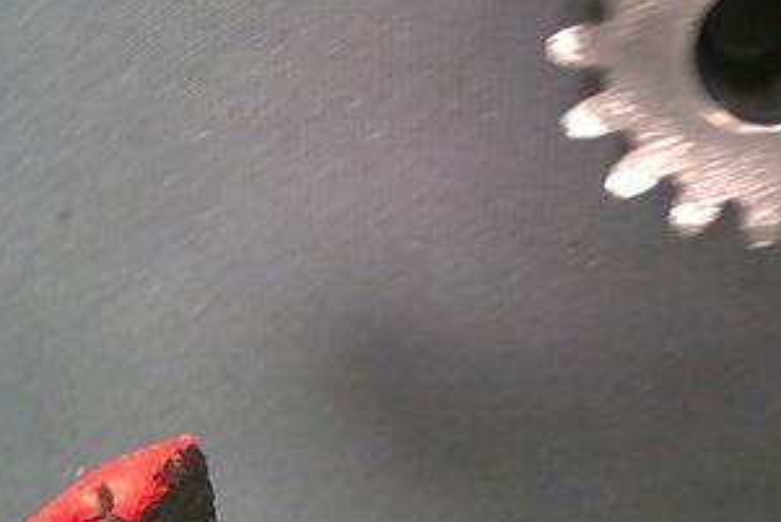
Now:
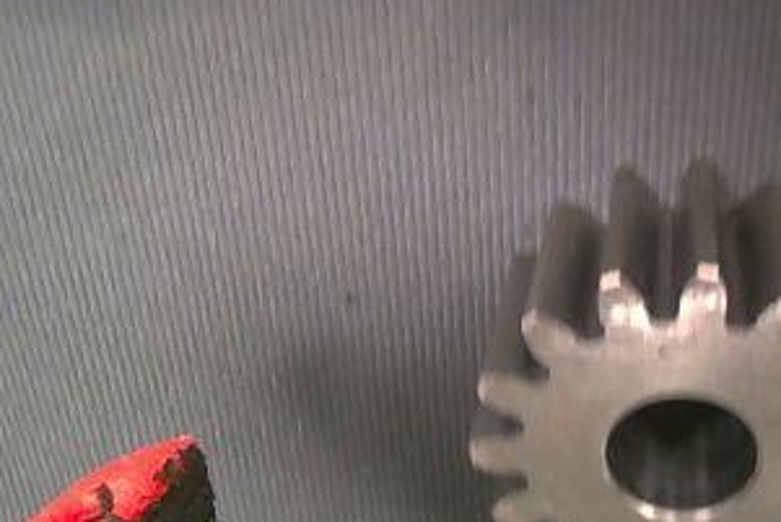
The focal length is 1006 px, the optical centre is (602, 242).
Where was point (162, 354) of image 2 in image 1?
[227, 13]
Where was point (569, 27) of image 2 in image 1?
out of view
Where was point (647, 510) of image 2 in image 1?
[727, 116]
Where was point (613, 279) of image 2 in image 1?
out of view
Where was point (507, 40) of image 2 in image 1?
out of view
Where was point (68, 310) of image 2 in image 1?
out of view
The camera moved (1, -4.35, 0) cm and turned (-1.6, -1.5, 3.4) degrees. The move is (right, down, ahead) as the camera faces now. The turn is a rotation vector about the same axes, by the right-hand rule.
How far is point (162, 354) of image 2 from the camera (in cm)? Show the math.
Same point in image 1: (227, 13)
Lens distortion: small
With the camera's turn undone = (227, 13) rotated by (1.6, 1.5, -3.4) degrees = (241, 7)
Parallax in y = 7 − 354 = -347 px
Pixels from centre = 7 − 242 = -235 px
Depth = (focal length × move down − pixels from centre × move ahead) ÷ parallax = (1006 × (-4.35) − (-235) × 0) ÷ (-347) = (-4376.1 − 0) ÷ (-347) = -4376.1 ÷ (-347) = 12.6 cm
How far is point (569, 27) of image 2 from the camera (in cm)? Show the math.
Same point in image 1: out of view, so can't triangulate
Depth by eye ≈ 10.4 cm
